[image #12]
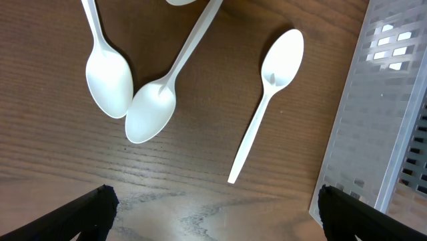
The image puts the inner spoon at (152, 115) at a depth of 0.199 m.
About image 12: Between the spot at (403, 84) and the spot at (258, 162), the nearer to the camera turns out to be the spot at (403, 84).
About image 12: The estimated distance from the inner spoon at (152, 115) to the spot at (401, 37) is 0.231 m.
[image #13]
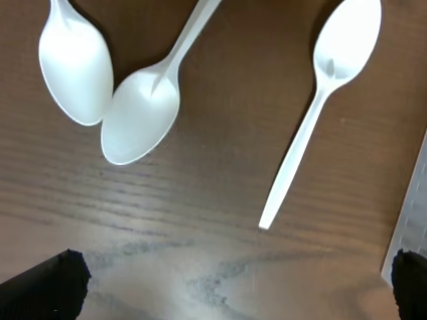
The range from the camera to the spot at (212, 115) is 0.212 m.
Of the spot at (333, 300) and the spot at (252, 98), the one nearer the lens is the spot at (252, 98).
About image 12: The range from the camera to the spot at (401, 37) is 0.188 m.
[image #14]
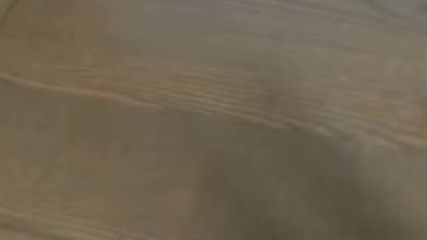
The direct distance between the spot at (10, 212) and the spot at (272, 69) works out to 0.359 m.
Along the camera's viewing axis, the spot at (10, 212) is 0.574 m out.
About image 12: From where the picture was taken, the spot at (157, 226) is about 0.227 m away.
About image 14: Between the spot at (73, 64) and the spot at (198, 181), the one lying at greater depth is the spot at (73, 64).
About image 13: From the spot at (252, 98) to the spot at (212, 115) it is 0.028 m.
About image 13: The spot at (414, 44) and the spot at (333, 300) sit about 0.201 m from each other.
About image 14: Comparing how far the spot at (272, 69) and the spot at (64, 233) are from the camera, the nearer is the spot at (64, 233).
